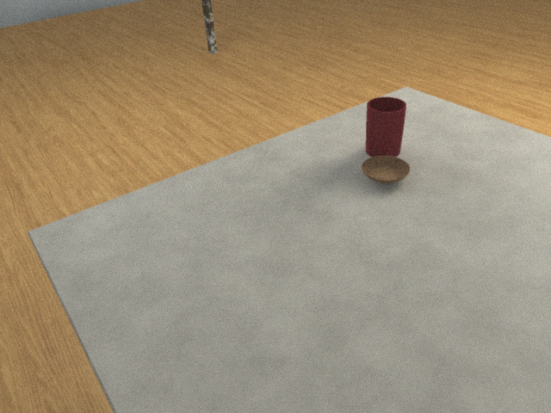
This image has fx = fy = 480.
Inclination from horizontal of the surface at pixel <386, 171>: 0°
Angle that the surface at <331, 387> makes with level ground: 0°
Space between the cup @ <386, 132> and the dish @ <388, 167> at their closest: 1.4 centimetres
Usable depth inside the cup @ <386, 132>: 8.2 centimetres
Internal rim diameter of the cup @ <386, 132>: 5.8 centimetres
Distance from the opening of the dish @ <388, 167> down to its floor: 1.3 centimetres
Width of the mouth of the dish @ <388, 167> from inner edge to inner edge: 7.2 centimetres
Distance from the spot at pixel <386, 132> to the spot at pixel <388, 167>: 5.6 centimetres
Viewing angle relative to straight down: 55°
